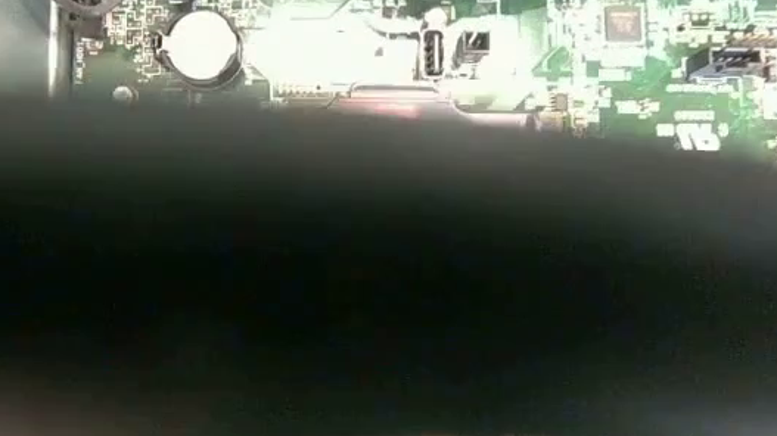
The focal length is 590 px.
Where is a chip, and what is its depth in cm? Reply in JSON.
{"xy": [621, 18], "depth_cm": 17.1}
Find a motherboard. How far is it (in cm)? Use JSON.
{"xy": [673, 55], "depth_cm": 17.0}
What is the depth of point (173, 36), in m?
0.167
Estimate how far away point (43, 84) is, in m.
0.162
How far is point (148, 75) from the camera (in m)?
0.171
